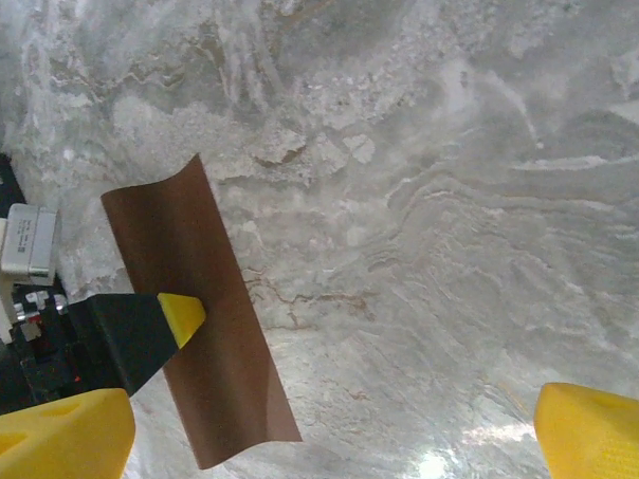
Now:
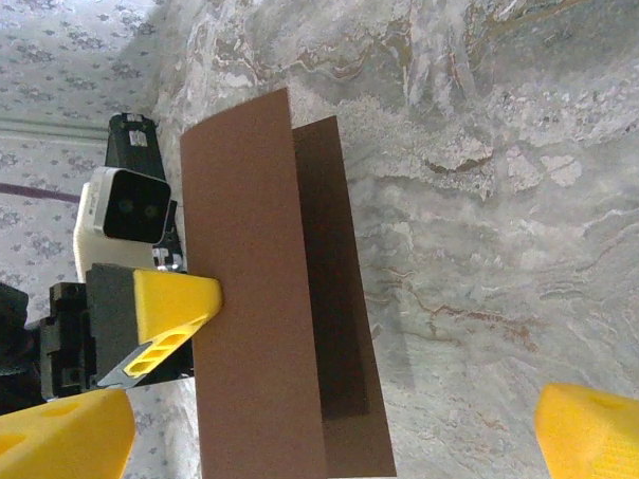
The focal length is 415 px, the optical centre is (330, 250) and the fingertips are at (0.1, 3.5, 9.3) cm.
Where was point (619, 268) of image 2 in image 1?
[418, 230]
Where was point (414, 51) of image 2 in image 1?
[225, 51]
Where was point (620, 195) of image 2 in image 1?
[406, 163]
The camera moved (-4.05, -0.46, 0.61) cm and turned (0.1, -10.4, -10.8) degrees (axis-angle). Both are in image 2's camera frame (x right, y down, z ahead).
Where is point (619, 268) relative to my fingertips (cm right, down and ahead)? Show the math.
Same point in image 1: (418, 230)
Lens distortion: small
Corrected for the turn = (418, 230) rotated by (-0.1, 10.4, 10.8) degrees = (503, 255)
Disparity in x = 503 − 619 = -116 px
Pixels from centre = 503 − 330 = 173 px
Depth = (focal length × move right − pixels from centre × move ahead) ÷ disparity = (415 × (-4.05) − 173 × 0.61) ÷ (-116) = (-1680.75 − 105.53) ÷ (-116) = -1786.28 ÷ (-116) = 15.4 cm
Right of the camera ≈ 10.9 cm
Down from the camera ≈ 0.7 cm
Offset = (right, down, depth) − fingertips = (10.9, 0.7, 15.4) − (0.1, 3.5, 9.3) = (10.8, -2.8, 6.1) cm
Is that point where the fingertips would close? no
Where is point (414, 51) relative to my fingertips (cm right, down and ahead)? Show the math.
Same point in image 1: (225, 51)
Lens distortion: small
Corrected for the turn = (225, 51) rotated by (-0.1, 10.4, 10.8) degrees = (340, 47)
Disparity in x = 340 − 414 = -74 px
Pixels from centre = 340 − 330 = 10 px
Depth = (focal length × move right − pixels from centre × move ahead) ÷ disparity = (415 × (-4.05) − 10 × 0.61) ÷ (-74) = (-1680.75 − 6.1) ÷ (-74) = -1686.85 ÷ (-74) = 22.8 cm
Right of the camera = (x − centre x) × depth ÷ focal length = (414 − 330) × 22.8 ÷ 415 = 4.6 cm
Down from the camera = (y − centre y) × depth ÷ focal length = (51 − 250) × 22.8 ÷ 415 = -10.9 cm
Offset = (right, down, depth) − fingertips = (4.6, -10.9, 22.8) − (0.1, 3.5, 9.3) = (4.5, -14.4, 13.5) cm
Is that point where the fingertips would close? no
